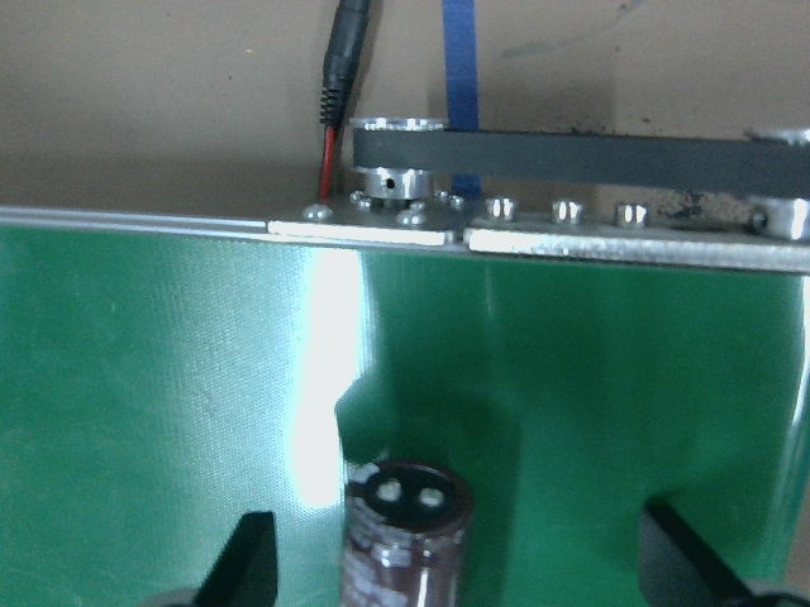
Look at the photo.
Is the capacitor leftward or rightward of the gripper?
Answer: Left!
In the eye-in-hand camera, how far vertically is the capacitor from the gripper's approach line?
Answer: A correction of 0.5 inches up.
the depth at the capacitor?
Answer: The capacitor sits about 5.4 inches away.
